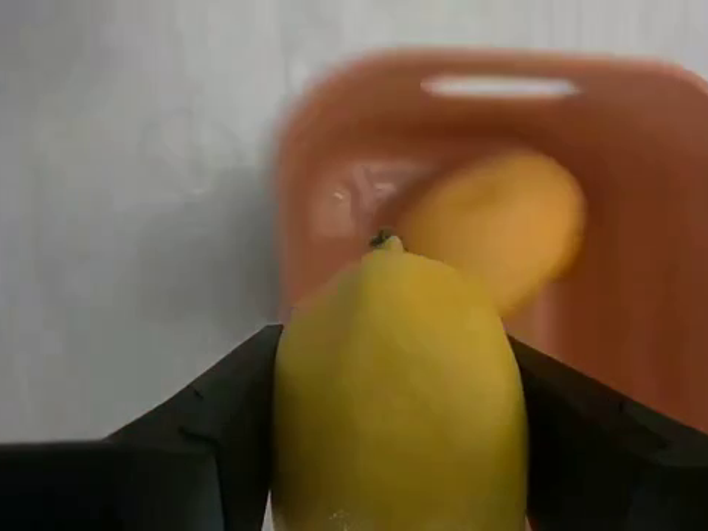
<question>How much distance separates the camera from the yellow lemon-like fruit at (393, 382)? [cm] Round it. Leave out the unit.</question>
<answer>7</answer>
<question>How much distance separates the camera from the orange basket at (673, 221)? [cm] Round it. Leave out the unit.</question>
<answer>16</answer>
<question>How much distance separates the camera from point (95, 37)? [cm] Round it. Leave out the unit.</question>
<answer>17</answer>
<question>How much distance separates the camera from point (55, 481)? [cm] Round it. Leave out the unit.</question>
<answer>3</answer>
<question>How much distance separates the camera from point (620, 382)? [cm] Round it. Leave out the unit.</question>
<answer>19</answer>
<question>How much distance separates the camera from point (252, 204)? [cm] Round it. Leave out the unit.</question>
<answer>19</answer>
